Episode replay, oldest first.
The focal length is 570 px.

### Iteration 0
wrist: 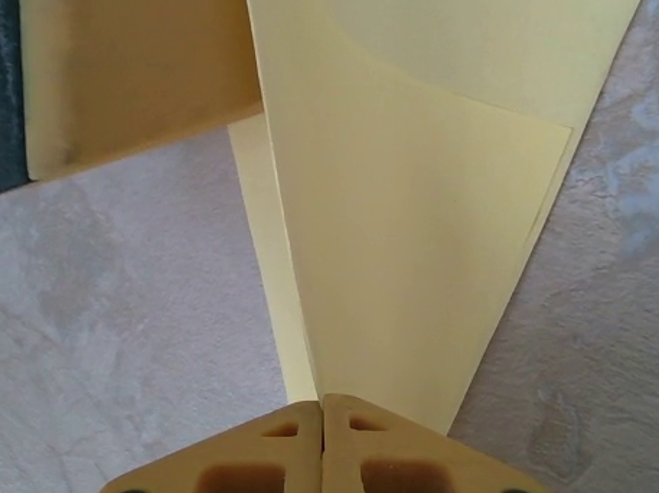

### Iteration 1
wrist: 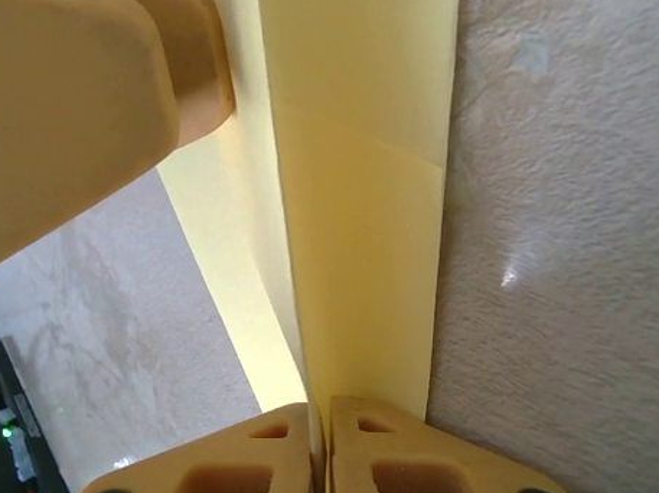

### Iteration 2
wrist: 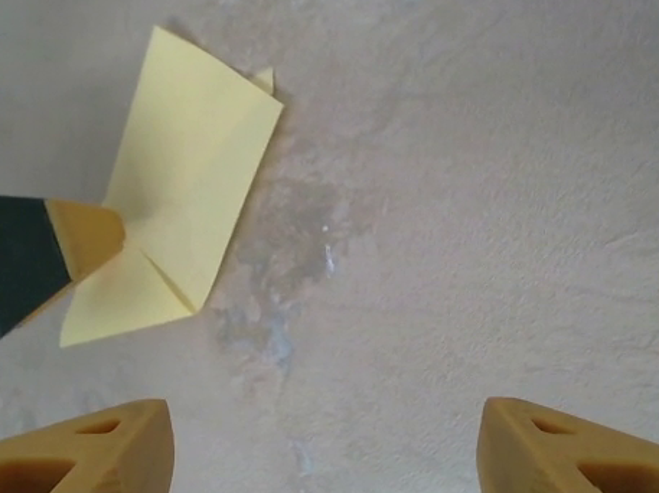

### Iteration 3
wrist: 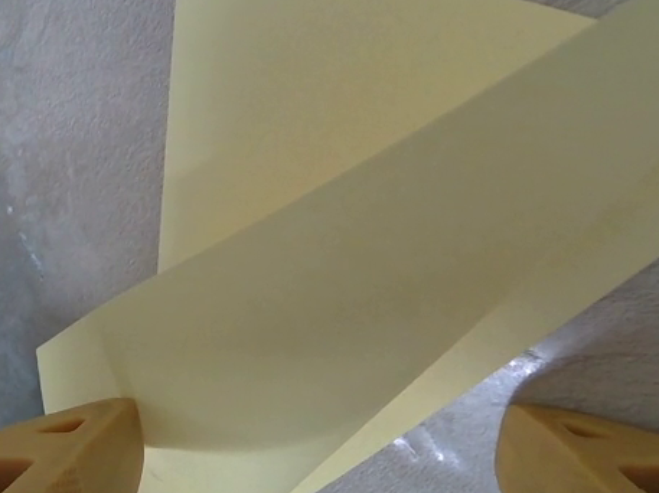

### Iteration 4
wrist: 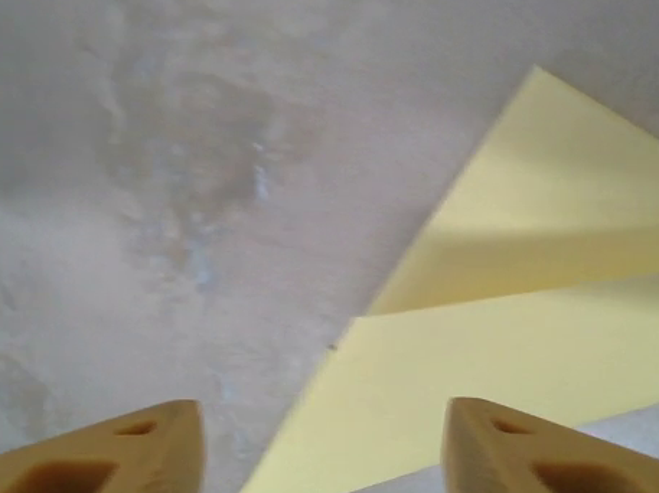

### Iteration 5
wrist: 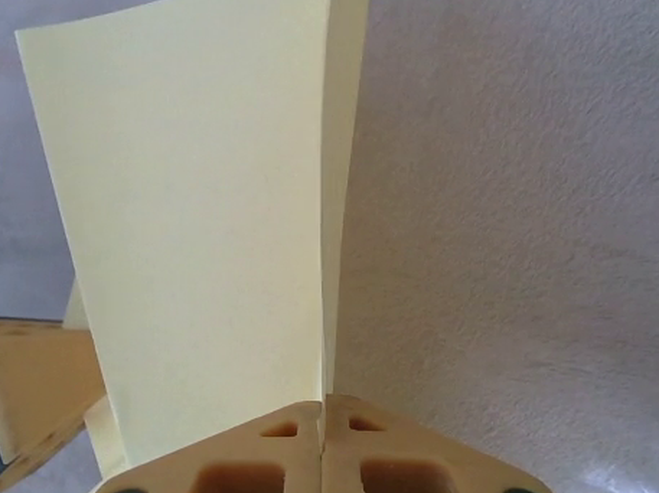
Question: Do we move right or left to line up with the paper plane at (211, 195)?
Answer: Left.

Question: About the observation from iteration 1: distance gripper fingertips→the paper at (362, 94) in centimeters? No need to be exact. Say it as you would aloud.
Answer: Five centimetres.

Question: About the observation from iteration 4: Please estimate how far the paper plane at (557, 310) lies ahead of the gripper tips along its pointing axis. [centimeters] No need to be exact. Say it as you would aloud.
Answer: Four centimetres.

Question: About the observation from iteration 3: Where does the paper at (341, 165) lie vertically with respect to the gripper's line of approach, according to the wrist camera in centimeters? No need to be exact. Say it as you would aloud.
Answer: Up: four centimetres.

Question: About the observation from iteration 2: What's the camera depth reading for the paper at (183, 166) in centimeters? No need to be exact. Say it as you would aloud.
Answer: Twenty-seven centimetres.

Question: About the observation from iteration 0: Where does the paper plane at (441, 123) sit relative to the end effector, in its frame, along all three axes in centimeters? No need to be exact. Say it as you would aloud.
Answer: Right: two centimetres; up: four centimetres; forward: four centimetres.

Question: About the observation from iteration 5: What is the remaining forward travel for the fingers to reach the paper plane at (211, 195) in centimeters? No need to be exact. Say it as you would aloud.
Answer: Seven centimetres.

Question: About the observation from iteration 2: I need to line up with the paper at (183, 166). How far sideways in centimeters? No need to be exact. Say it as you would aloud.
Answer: Left: seven centimetres.

